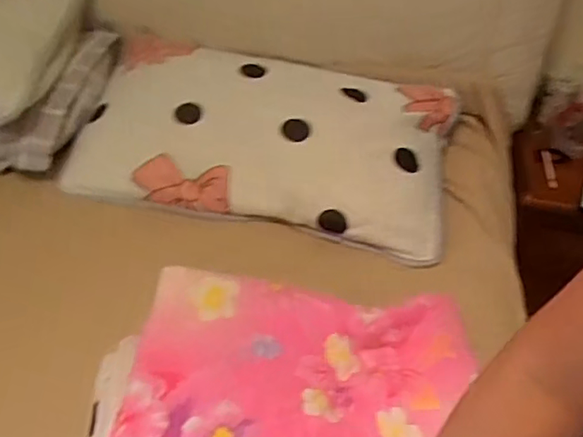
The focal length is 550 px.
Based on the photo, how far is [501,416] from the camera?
0.337 meters

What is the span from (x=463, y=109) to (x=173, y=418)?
2.858 feet

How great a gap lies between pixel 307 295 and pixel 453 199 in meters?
0.427

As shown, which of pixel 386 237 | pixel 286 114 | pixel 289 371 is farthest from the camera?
pixel 286 114

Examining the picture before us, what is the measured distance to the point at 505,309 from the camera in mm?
877

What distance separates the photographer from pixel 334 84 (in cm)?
109.8

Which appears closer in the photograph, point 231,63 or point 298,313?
point 298,313

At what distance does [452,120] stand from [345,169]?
0.305 meters

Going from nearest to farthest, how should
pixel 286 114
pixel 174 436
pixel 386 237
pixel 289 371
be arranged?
pixel 174 436, pixel 289 371, pixel 386 237, pixel 286 114

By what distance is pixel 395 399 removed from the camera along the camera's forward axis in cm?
62.2

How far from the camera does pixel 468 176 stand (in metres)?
1.068

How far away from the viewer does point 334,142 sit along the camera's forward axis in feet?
3.271

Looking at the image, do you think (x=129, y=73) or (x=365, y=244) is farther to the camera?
(x=129, y=73)

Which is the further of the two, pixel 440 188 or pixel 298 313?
pixel 440 188

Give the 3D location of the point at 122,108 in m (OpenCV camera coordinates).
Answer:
(-0.343, -0.223, 1.121)

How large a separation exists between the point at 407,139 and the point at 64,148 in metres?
0.676

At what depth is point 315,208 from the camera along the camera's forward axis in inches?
37.37

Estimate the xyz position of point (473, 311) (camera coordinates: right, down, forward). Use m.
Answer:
(0.289, 0.148, 0.875)

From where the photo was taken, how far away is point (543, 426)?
0.321m

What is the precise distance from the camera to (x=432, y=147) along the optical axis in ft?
3.517

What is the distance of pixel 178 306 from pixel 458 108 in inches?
29.70

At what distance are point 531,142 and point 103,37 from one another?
0.959 m

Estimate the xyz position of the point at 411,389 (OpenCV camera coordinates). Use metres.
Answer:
(0.135, 0.192, 0.620)
